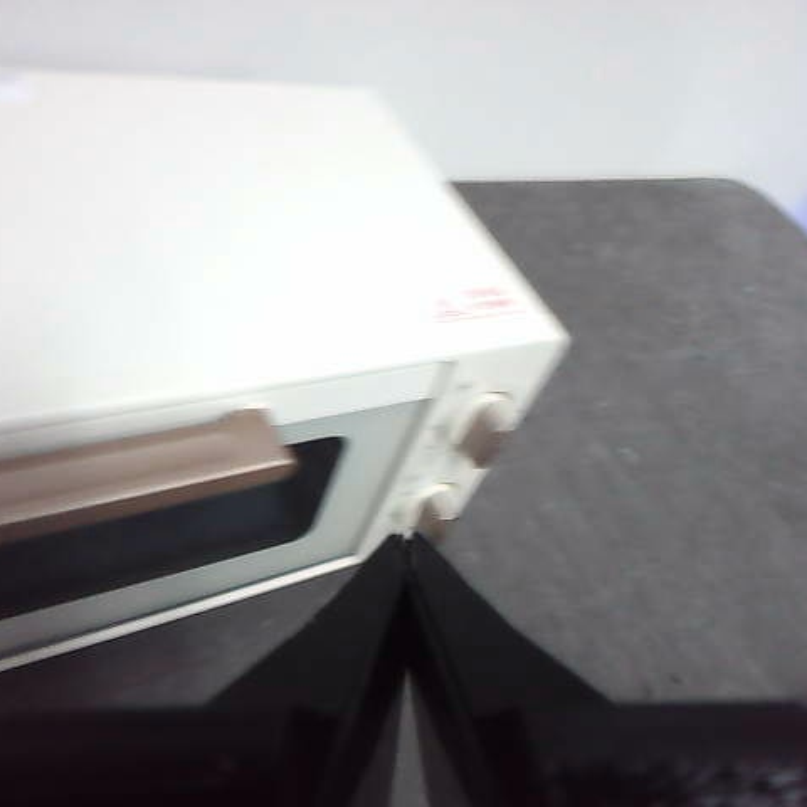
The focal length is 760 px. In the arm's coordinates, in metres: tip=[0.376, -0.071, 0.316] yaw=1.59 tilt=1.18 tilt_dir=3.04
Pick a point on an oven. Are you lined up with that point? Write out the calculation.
Oven: at (142, 271)
Where the gripper would land if lowered straight down: below the image
Error right in the image ≈ -0.081 m
Error up in the image ≈ 0.178 m
Image right, in the arm's axes = (cos(yaw), sin(yaw)) = (cos(1.59), sin(1.59)) = (-0.019, 1.000)
Image up, in the arm's axes = (-sin(yaw), cos(yaw)) = (-1.000, -0.019)
Move = error right × image right + error up × image up = -0.081 × (-0.019, 1.000) + 0.178 × (-1.000, -0.019) = (-0.176, -0.084) m
Target = tip + move = (0.376, -0.071) + (-0.176, -0.084) = (0.200, -0.155) m
Length of the move = √((-0.176)² + (-0.084)²) = 0.195 m
Lined up (within 0.02 m)? 0.195 ≥ 0.02, so no
